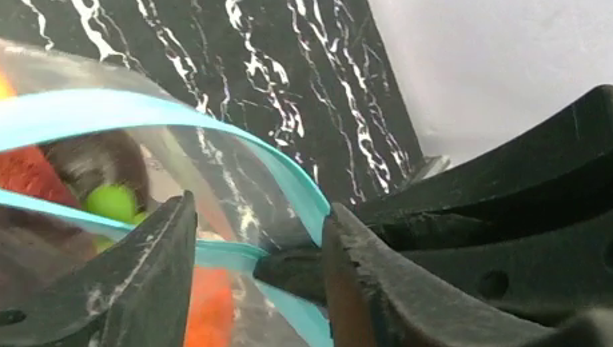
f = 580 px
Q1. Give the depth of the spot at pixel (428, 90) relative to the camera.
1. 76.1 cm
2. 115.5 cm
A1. 1

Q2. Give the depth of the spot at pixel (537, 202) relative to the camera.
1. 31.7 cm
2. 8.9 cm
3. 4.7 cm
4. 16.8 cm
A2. 4

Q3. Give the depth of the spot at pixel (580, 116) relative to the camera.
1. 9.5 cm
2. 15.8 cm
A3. 2

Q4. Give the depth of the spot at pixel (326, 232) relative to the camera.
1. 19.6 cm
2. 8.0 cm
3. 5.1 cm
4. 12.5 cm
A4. 4

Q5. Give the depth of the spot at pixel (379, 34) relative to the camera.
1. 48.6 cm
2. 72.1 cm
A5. 2

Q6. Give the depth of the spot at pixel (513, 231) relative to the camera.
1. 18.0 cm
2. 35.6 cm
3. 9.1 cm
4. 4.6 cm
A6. 1

